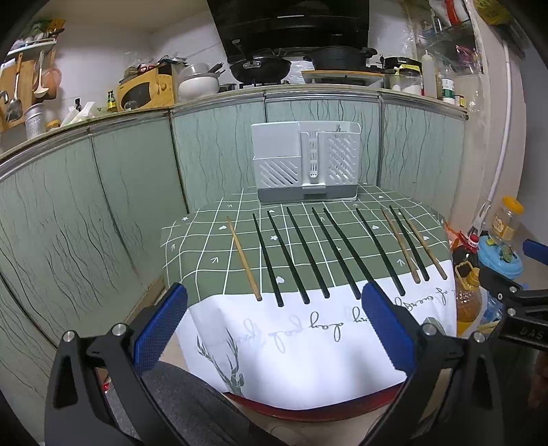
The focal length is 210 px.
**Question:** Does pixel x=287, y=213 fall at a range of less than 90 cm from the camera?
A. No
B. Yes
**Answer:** B. Yes

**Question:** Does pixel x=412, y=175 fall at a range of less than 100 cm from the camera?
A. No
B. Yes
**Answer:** B. Yes

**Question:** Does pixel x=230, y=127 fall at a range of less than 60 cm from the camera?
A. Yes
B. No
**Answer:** B. No

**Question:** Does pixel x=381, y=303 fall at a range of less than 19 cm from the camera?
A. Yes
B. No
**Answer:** A. Yes

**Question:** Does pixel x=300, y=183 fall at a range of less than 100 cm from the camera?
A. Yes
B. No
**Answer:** A. Yes

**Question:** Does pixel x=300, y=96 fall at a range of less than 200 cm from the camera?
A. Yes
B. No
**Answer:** A. Yes

